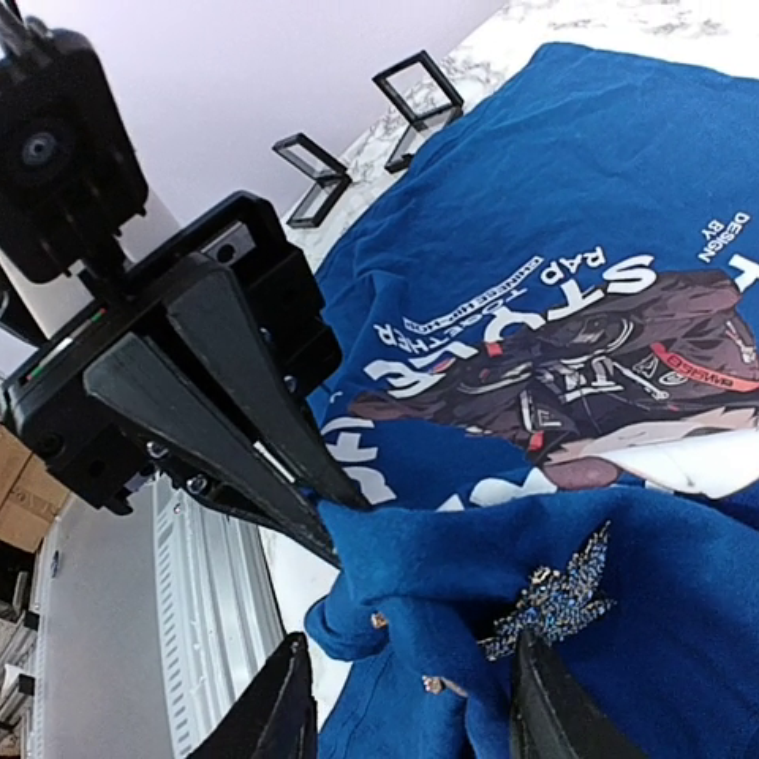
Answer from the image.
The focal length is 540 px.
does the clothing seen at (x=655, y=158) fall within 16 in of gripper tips yes
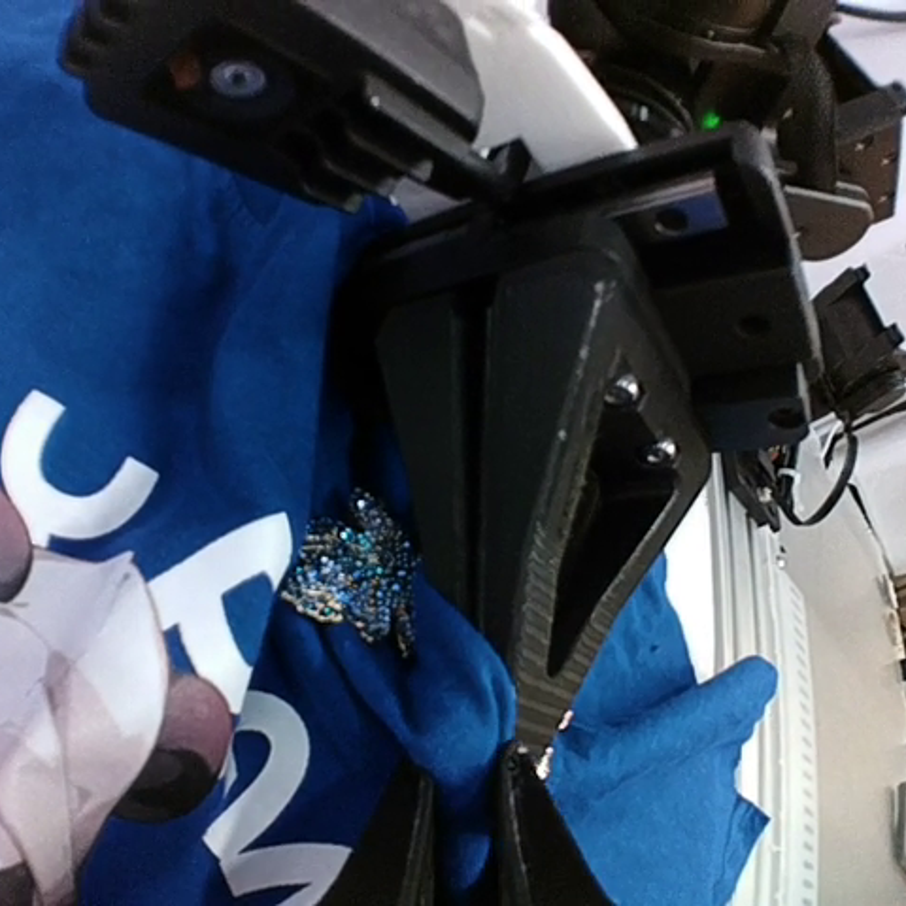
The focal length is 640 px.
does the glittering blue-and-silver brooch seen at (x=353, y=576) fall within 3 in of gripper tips yes
